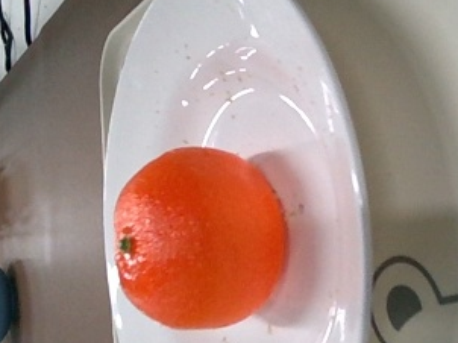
Q: the orange how wide
[centimetres] Tell me briefly.
A: Around 7 cm across.
